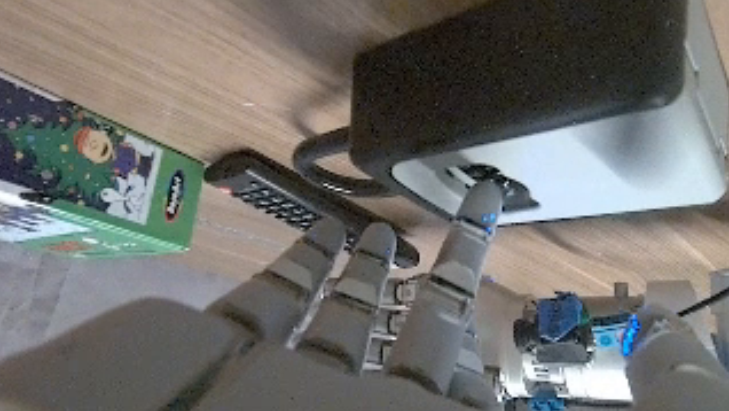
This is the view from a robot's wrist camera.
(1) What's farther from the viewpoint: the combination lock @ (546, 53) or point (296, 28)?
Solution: Point (296, 28).
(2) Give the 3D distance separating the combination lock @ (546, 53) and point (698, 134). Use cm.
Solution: Roughly 4.9 cm.
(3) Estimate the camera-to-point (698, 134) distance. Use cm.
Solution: Roughly 13.8 cm.
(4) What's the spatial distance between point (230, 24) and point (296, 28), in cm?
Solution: Roughly 2.5 cm.
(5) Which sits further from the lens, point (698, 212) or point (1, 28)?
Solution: Point (698, 212).
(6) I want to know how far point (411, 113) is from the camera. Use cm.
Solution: Roughly 18.1 cm.
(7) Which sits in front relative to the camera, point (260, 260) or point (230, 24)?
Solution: Point (230, 24).
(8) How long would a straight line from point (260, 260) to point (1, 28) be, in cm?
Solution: Roughly 40.6 cm.
